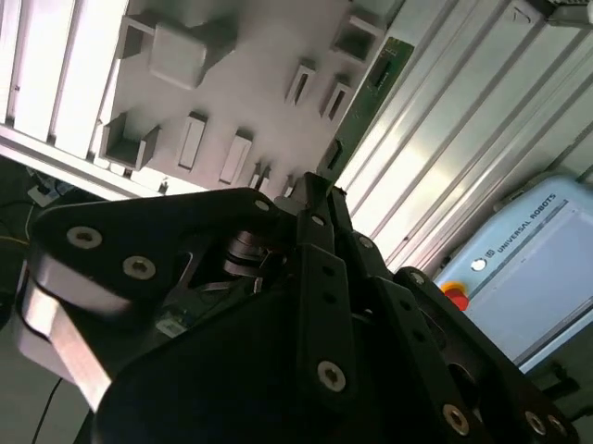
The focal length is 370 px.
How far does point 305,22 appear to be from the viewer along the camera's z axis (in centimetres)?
31.1

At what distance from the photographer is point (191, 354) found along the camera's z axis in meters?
0.063

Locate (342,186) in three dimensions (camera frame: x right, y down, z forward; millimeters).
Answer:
(52, -37, 404)

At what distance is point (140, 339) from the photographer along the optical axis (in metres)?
0.069

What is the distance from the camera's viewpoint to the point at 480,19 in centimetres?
31.8

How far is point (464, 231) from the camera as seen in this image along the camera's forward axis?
0.436 m

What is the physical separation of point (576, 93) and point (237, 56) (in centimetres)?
32.6

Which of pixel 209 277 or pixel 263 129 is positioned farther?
pixel 263 129

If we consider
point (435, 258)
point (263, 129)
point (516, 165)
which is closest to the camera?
point (263, 129)

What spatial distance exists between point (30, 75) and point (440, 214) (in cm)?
44.3

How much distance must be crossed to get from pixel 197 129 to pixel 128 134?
0.073 meters

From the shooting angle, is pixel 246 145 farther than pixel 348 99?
Yes

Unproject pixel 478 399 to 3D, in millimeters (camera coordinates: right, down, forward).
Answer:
(47, 46, 93)

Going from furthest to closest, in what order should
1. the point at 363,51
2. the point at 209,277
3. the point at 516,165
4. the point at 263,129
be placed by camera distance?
the point at 516,165 > the point at 263,129 > the point at 363,51 > the point at 209,277

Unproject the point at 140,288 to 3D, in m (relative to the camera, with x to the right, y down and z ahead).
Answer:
(-0.029, 0.013, 0.068)

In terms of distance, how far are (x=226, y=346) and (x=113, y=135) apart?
0.327 metres

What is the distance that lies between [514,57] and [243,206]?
0.347 meters

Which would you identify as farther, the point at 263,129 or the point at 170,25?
the point at 263,129

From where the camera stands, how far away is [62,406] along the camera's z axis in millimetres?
1446

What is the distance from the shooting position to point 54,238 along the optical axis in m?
0.068

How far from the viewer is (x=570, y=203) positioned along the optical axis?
37.5 centimetres

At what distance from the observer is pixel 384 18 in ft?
1.039

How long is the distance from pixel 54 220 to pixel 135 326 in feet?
0.088
